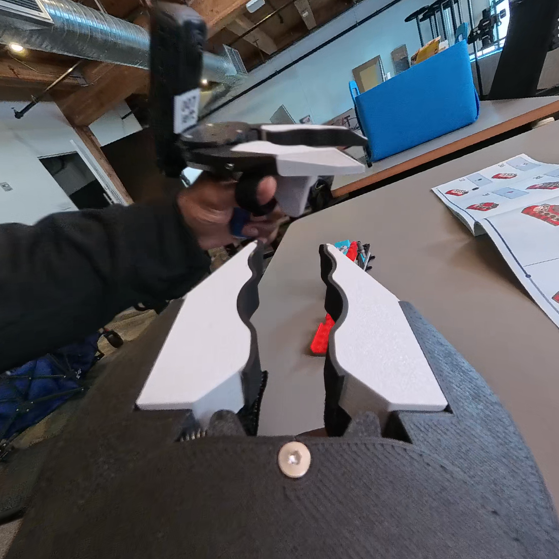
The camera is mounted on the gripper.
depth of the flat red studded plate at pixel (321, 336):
9.8in
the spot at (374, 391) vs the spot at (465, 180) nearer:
The spot at (374, 391)
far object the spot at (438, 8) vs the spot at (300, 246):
The spot at (438, 8)
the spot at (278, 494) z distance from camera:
1.9in
